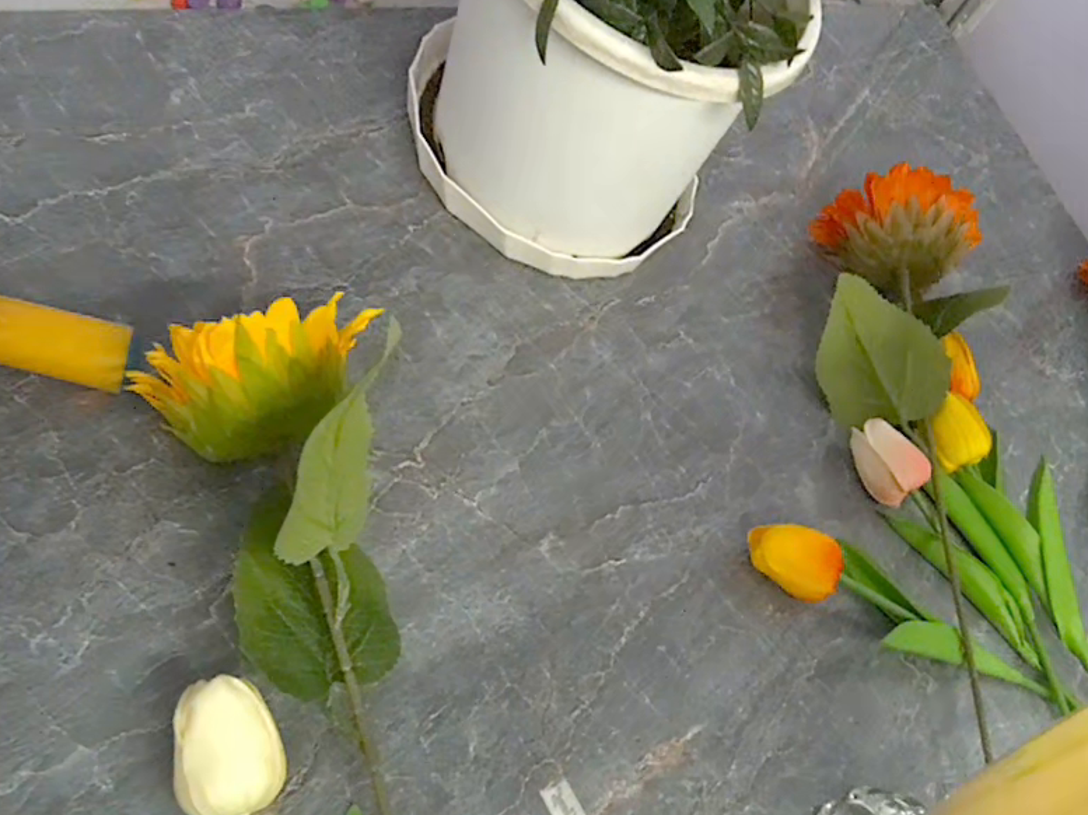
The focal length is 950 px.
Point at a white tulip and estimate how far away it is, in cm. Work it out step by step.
Pixel: (223, 727)
Endpoints: (174, 749), (283, 749)
Apparent span = 283 - 174 = 109 px
Actual span: about 3.4 cm
Depth = focal length * actual span / apparent span = 950 * 3.4 / 109 = 29.6 cm
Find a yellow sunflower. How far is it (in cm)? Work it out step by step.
Pixel: (242, 382)
Endpoints: (246, 313), (283, 450)
Apparent span = sqrt((283 - 246)^2 + (450 - 313)^2) = 142 px
Actual span: about 5.1 cm
Depth = focal length * actual span / apparent span = 950 * 5.1 / 142 = 34.1 cm
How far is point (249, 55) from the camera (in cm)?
47.5
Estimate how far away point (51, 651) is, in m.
0.332
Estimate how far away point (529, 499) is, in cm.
43.4
